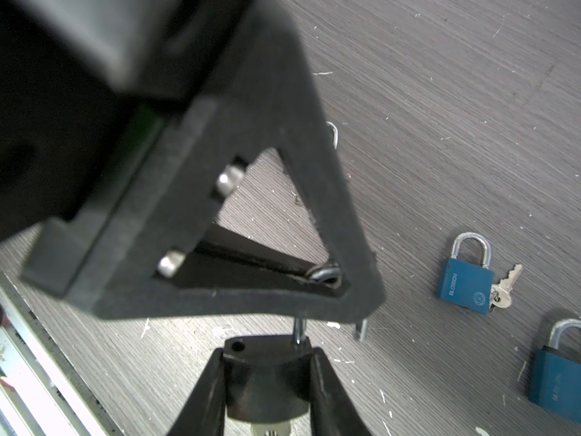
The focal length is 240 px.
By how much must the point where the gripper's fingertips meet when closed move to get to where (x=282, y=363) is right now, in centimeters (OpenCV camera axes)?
(0.7, -0.6, -1.2)

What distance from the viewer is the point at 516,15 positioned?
28.9 centimetres

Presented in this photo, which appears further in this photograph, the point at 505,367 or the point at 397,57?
the point at 397,57

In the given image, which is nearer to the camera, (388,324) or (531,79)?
(388,324)

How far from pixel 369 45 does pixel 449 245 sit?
0.214 m

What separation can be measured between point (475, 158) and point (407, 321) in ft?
0.532

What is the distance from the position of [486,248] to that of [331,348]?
15.8 centimetres

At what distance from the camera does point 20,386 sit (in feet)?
0.675

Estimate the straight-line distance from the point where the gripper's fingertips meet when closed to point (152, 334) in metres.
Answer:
0.182

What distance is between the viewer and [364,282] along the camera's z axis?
0.246 feet

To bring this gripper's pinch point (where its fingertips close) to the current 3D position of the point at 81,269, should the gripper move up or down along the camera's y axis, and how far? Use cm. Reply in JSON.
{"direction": "up", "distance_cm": 4.2}

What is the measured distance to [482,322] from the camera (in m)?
0.226

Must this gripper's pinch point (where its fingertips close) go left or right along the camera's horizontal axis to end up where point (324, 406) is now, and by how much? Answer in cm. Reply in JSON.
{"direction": "right", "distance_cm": 1.9}

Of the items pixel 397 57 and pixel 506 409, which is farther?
pixel 397 57

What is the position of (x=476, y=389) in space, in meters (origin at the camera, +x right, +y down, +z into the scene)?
(0.152, 0.132, 0.215)

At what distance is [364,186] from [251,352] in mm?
198

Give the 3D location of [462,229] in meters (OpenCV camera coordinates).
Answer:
(0.157, 0.010, 0.242)

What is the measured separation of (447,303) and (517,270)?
0.067 m

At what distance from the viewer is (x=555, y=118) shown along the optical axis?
0.265m

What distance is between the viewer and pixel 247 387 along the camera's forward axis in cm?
7.8

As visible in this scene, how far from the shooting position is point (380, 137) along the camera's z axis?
259 mm

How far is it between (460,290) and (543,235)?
9.8 centimetres

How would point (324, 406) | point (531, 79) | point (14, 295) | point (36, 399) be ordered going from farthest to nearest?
1. point (531, 79)
2. point (14, 295)
3. point (36, 399)
4. point (324, 406)

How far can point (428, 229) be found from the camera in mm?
241

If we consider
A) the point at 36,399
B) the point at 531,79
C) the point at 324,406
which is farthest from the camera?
the point at 531,79

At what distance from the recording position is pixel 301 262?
3.56 inches

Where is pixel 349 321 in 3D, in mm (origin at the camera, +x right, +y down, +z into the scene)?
(19, 32, 81)
